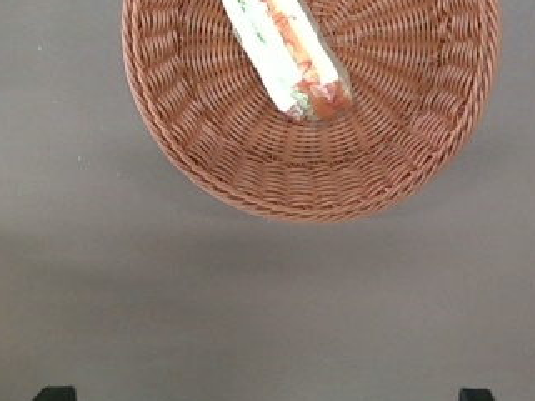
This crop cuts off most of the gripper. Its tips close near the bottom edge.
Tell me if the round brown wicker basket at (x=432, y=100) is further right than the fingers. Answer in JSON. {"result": true}
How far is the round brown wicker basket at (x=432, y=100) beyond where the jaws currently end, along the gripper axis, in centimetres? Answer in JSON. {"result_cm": 40.0}
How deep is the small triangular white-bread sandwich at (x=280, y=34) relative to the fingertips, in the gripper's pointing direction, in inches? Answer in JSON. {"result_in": 12.3}
